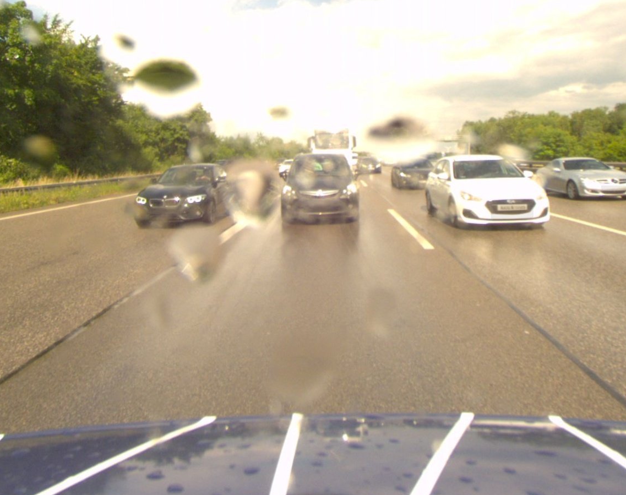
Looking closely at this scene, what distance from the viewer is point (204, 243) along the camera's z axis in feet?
32.4

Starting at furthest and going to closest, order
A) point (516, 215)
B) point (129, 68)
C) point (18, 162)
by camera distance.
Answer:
point (129, 68), point (18, 162), point (516, 215)

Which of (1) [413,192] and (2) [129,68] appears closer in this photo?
(1) [413,192]

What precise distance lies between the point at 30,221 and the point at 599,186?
16.8 m

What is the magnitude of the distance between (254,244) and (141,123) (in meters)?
37.0

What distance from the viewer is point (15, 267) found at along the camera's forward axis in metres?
7.94

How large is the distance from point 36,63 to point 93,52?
6672 millimetres

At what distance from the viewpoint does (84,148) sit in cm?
2923

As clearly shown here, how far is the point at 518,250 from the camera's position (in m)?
8.50

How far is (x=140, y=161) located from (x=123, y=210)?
66.3ft

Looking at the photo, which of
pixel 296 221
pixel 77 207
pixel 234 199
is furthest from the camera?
pixel 77 207

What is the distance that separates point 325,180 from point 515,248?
16.2 feet

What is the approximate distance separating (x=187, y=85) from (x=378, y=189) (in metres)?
31.7

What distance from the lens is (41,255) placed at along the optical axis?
8.97 m

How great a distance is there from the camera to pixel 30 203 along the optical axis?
17775 millimetres

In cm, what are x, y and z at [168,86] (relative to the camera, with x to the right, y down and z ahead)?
(-1486, -1633, 4838)

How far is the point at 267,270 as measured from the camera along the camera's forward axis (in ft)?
24.7

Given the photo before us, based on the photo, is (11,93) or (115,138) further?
(115,138)

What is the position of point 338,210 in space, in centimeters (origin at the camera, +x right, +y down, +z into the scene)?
(53, -89, 1144)

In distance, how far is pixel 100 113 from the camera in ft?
93.4

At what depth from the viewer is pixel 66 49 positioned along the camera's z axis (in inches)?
1041

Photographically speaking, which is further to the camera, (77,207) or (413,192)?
(413,192)

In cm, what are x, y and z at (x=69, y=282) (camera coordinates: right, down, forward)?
(-343, 45, 706)
